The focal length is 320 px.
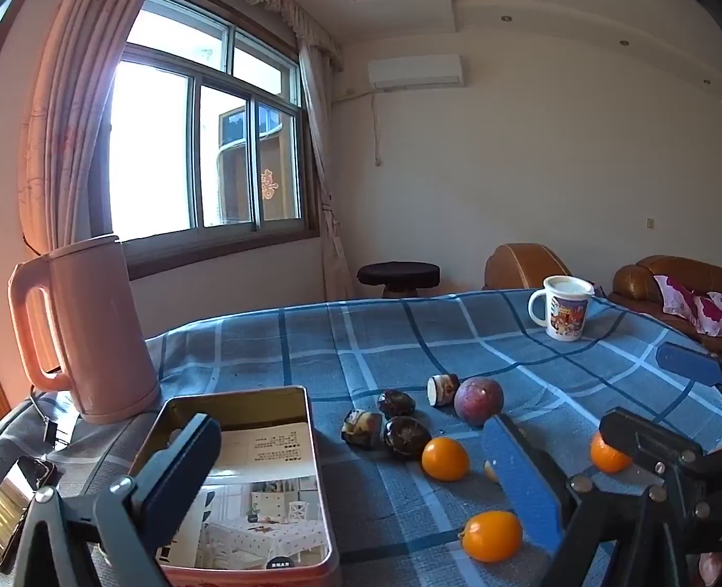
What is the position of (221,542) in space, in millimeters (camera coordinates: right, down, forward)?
(-98, 171, 153)

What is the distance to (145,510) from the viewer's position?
5.1cm

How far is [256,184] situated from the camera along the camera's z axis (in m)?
1.809

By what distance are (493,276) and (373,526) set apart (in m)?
1.902

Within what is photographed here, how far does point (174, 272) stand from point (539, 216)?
251.9 cm

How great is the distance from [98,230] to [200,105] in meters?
0.889

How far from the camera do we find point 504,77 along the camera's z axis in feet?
6.601

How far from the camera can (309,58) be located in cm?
192.6

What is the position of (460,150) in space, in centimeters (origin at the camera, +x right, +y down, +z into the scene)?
(80.6, -117.8, 230.7)

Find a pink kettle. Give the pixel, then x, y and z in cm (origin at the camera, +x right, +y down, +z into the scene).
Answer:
(84, 328), at (-32.7, 3.1, 26.7)

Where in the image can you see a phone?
(8, 511)

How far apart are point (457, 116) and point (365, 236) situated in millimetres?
1324

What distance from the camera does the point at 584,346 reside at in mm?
444

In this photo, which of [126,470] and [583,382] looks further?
[583,382]

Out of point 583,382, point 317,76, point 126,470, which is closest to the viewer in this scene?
point 126,470

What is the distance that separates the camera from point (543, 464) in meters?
0.069

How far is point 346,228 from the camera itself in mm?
2736

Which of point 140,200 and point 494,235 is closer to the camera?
point 140,200

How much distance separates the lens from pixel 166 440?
0.785 ft
